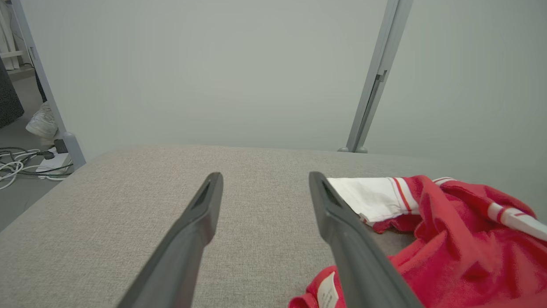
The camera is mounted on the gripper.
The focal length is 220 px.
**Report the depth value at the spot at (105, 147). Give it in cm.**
Approximately 75.3 cm.

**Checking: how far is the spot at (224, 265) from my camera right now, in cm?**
About 20.8 cm from the camera.

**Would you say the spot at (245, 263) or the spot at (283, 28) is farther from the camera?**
That's the spot at (283, 28).

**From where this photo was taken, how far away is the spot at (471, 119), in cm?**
Estimated at 74.8 cm.

